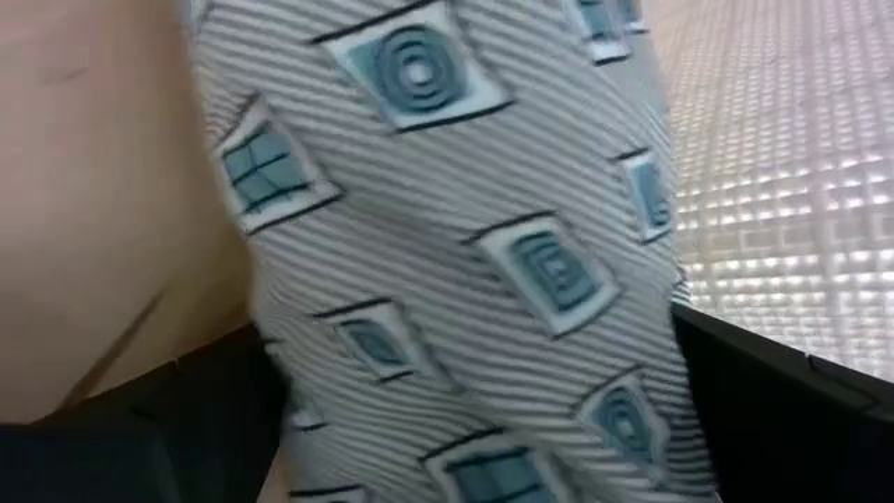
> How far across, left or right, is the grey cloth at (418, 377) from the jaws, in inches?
0.6 left
